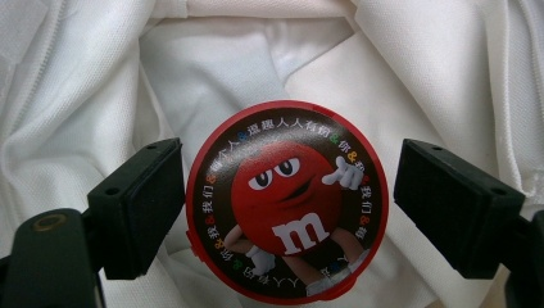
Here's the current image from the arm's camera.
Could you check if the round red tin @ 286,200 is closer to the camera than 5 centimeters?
no
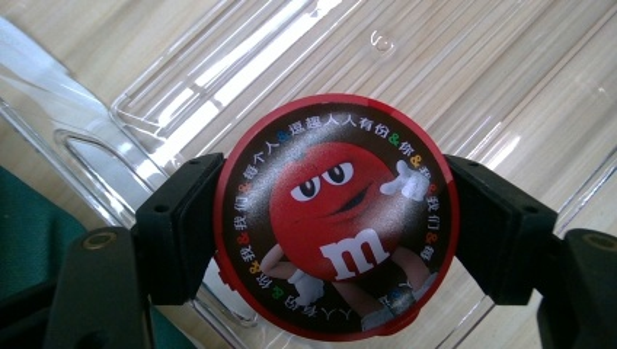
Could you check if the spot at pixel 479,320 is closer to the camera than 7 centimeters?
no
